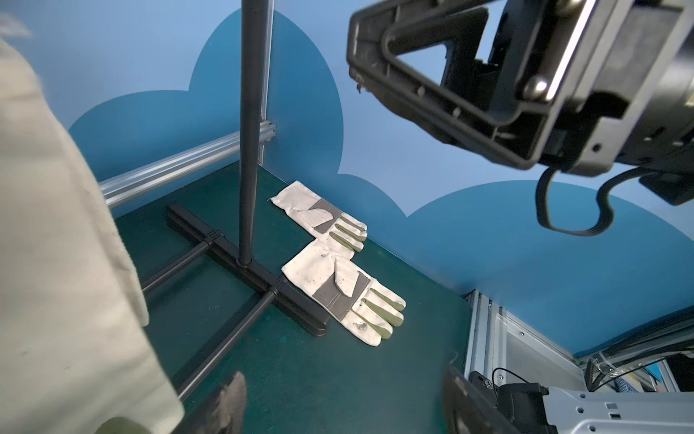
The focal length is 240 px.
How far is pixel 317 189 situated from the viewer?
0.700 m

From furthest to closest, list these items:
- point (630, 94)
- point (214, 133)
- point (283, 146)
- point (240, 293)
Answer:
point (283, 146)
point (214, 133)
point (240, 293)
point (630, 94)

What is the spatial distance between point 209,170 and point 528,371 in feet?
2.770

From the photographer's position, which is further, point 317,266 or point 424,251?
point 424,251

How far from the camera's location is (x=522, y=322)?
622 millimetres

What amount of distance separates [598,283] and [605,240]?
0.101m

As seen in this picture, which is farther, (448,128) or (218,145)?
(218,145)

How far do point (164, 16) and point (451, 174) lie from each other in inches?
22.34

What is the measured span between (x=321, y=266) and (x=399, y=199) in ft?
0.817

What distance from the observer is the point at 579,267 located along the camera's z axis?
19.76 inches

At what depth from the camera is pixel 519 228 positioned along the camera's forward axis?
515 millimetres

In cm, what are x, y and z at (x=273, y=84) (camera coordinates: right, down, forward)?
(-16.9, -34.4, 59.0)

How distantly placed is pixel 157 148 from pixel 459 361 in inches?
28.87

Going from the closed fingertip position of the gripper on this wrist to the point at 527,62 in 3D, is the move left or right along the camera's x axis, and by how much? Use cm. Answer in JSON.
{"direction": "right", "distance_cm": 7.1}

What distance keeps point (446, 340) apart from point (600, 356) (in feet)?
1.251

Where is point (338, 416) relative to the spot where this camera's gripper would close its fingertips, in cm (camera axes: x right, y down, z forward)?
(-0.5, 21.0, 28.0)

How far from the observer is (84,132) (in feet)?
1.214

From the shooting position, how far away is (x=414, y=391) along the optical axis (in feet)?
1.424

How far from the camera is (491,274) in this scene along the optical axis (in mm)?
600

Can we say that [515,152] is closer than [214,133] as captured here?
Yes

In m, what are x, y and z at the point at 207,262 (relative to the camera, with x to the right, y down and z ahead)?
(-0.252, 0.046, 0.454)

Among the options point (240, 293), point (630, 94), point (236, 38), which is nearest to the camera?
point (630, 94)

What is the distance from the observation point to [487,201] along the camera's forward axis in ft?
1.685

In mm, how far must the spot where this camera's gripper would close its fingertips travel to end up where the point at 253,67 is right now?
258

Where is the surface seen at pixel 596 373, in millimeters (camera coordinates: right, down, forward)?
(587, 295, 557)

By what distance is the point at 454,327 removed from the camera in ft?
1.803

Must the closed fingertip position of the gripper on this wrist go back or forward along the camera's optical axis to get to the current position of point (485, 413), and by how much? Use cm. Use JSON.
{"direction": "back", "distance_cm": 2.7}
